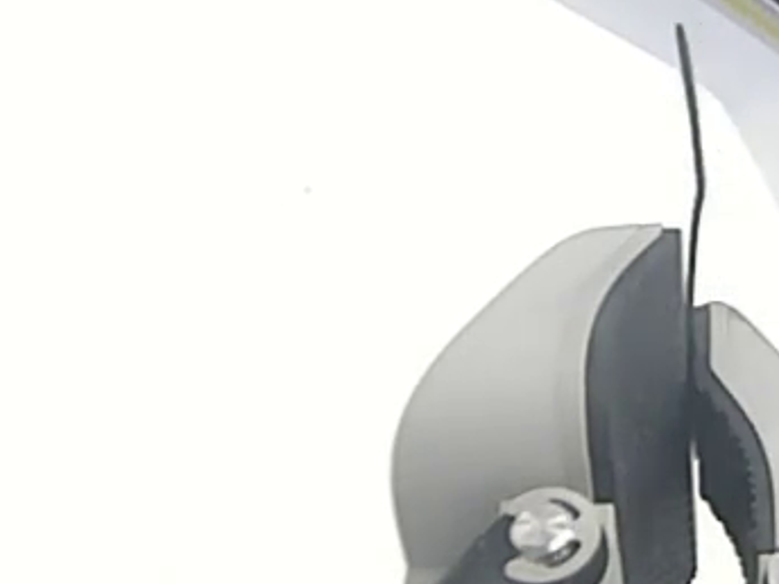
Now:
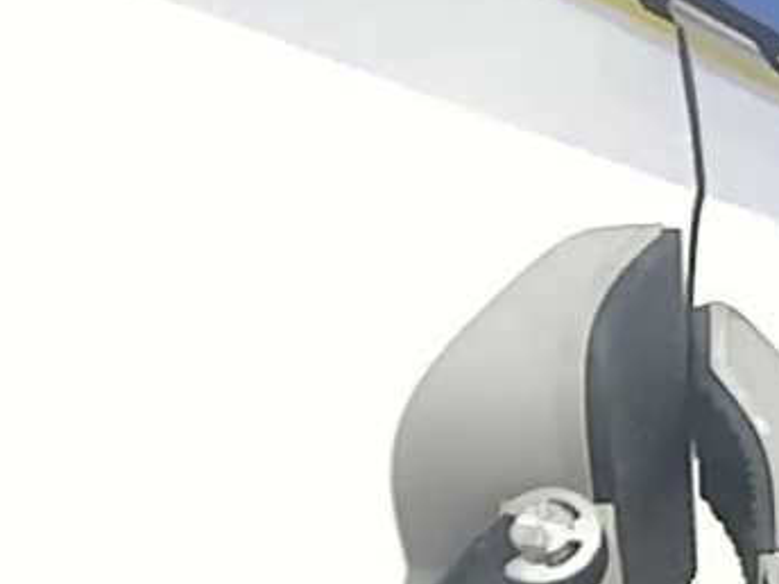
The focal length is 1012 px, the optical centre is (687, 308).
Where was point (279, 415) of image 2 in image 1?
[129, 173]
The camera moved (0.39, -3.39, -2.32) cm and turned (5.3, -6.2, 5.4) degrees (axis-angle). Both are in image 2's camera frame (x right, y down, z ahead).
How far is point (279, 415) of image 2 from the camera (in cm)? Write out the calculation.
Match in image 1: (129, 173)
Lens distortion: small
Without the rotation = (129, 173) rotated by (-5.3, 6.2, -5.4) degrees = (262, 317)
Parallax in y = 317 - 415 = -98 px
Pixels from centre = 317 - 308 = 9 px
Depth = (focal length * move down - pixels from centre * move ahead) / parallax = (1012 * (-3.39) - 9 * (-2.32)) / (-98) = (-3430.68 - (-20.88)) / (-98) = -3409.8 / (-98) = 34.8 cm
